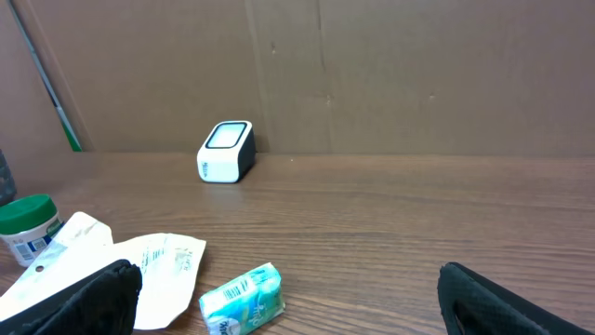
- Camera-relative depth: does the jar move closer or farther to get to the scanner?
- farther
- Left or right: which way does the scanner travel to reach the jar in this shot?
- left
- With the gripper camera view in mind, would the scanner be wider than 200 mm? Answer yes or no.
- no
